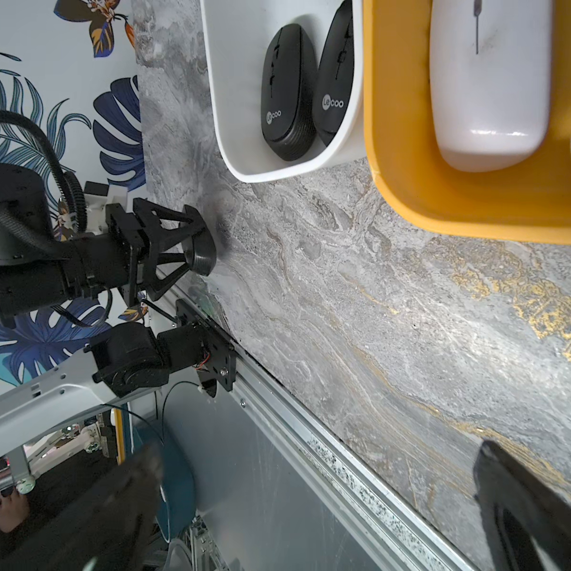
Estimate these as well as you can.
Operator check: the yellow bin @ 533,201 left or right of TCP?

Relative to the gripper, the yellow bin is on the right.

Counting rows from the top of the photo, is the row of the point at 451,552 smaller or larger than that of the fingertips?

The row number is larger for the point at 451,552.

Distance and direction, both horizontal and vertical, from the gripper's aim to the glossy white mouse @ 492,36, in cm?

For a straight-on approach to the glossy white mouse @ 492,36, shift the end effector 7.7cm to the right and 11.6cm up.

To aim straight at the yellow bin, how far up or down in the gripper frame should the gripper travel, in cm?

The gripper-frame vertical offset from the gripper line to the yellow bin comes out to 4.8cm up.

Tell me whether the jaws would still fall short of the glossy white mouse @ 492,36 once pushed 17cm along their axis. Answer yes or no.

No

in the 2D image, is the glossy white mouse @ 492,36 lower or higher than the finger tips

The glossy white mouse @ 492,36 is higher in the 2D image.

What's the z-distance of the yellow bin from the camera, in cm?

The camera sees the yellow bin at a depth of 16.7cm.

